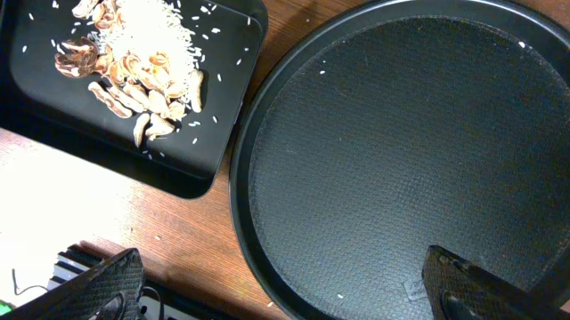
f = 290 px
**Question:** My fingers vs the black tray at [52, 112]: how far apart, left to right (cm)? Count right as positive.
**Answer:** -24.6

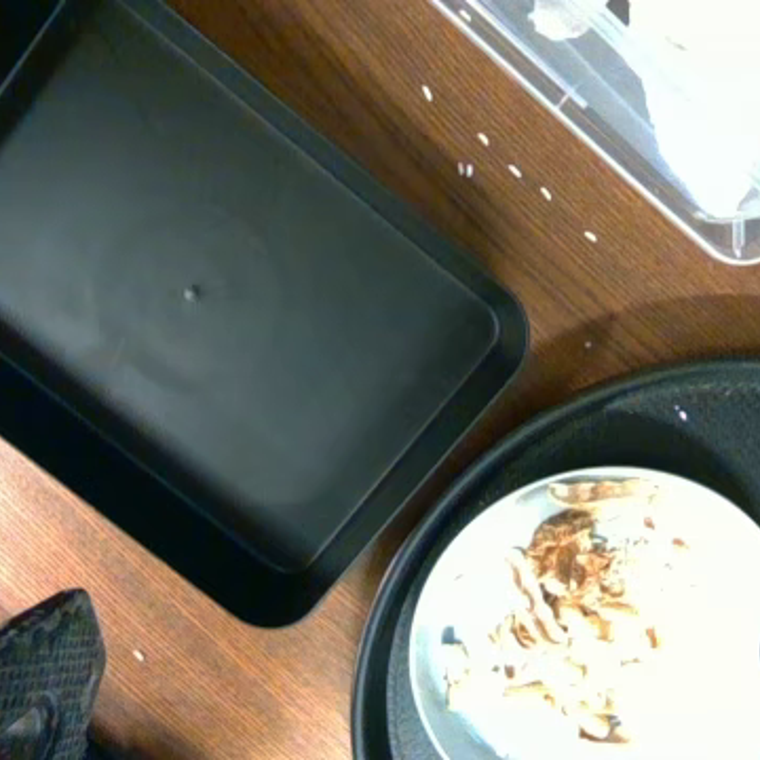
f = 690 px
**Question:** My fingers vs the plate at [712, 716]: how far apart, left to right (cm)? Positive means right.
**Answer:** 13.8

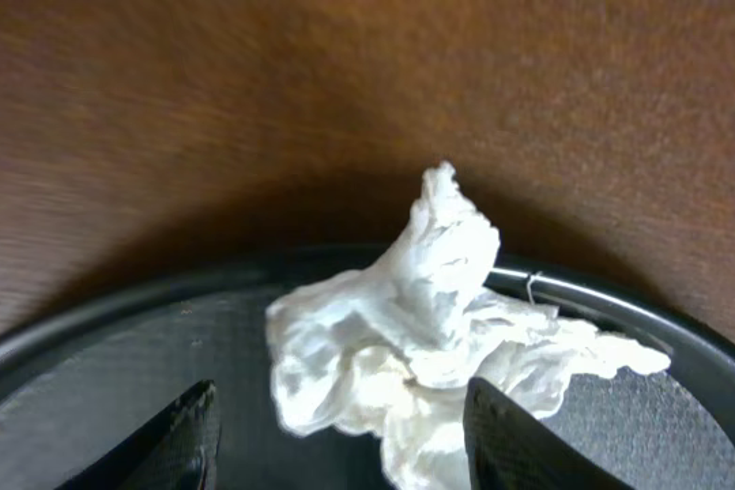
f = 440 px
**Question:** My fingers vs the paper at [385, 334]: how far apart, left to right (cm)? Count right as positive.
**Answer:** 1.0

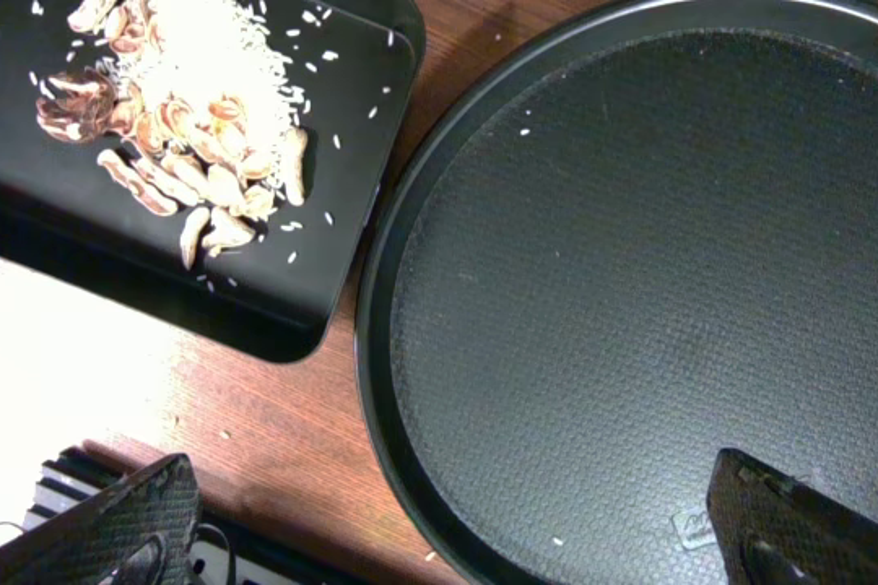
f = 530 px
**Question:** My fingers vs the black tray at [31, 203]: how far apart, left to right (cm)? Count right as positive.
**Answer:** -24.5

